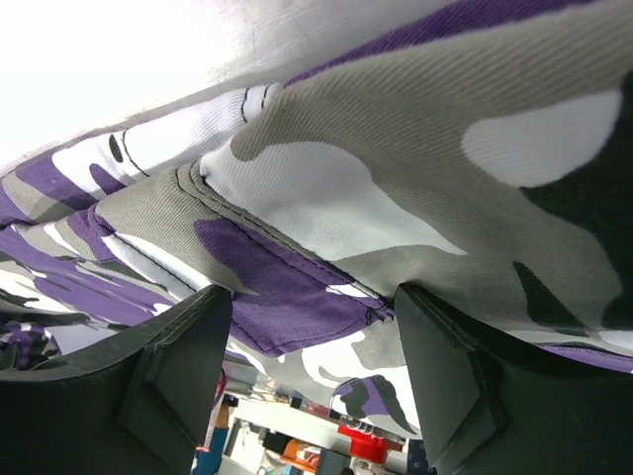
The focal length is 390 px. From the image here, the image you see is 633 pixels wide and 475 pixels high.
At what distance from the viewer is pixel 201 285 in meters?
0.135

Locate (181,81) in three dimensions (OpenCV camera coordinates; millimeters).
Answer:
(-34, -39, 98)

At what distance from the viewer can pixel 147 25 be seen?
8.5cm

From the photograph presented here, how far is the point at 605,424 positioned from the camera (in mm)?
46

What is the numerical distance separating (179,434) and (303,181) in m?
0.067

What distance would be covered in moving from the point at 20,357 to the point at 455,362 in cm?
62.5

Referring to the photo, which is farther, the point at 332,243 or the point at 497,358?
the point at 332,243

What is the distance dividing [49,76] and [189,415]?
0.332 ft

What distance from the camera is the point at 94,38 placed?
92 millimetres

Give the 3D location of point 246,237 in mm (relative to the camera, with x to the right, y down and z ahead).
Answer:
(-19, 0, 109)

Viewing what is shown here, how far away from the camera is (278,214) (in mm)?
98

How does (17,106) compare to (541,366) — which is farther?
(17,106)

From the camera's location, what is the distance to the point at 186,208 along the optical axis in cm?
10.2

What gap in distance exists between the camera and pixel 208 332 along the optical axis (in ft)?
0.379

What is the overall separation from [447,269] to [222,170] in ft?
0.215

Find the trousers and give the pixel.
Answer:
[396, 168]

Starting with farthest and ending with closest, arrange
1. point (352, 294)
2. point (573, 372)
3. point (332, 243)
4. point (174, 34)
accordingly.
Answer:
point (352, 294)
point (332, 243)
point (174, 34)
point (573, 372)

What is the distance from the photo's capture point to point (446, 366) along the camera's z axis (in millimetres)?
92
